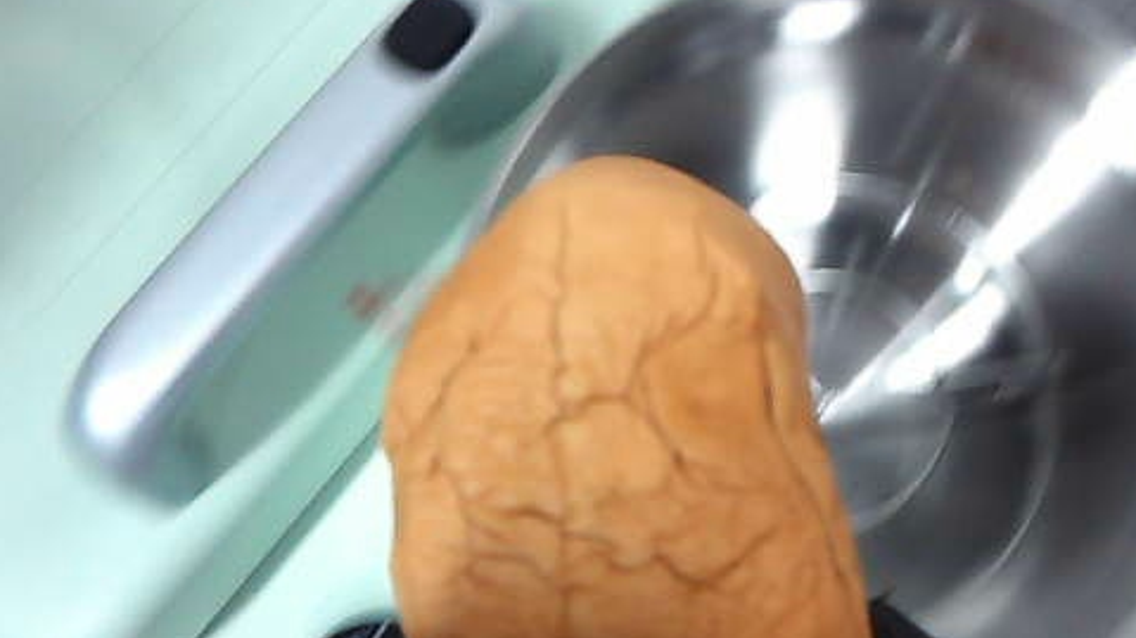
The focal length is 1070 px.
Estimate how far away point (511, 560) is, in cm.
10.1
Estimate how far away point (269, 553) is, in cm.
27.7
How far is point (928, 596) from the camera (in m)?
0.226
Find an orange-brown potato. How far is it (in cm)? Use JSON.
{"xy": [634, 610], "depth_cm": 9.9}
